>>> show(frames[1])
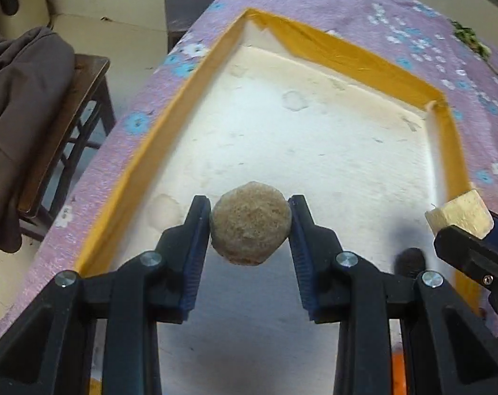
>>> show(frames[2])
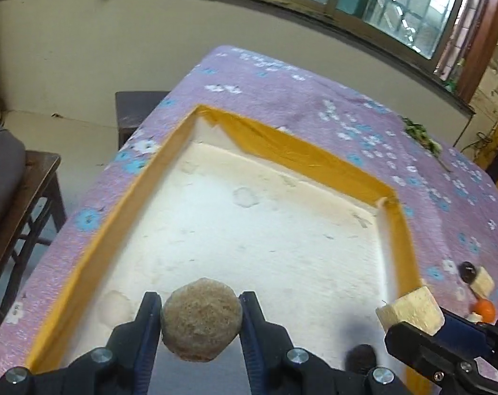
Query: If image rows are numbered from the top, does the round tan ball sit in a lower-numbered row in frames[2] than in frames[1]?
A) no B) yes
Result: A) no
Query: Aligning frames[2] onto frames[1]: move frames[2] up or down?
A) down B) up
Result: B) up
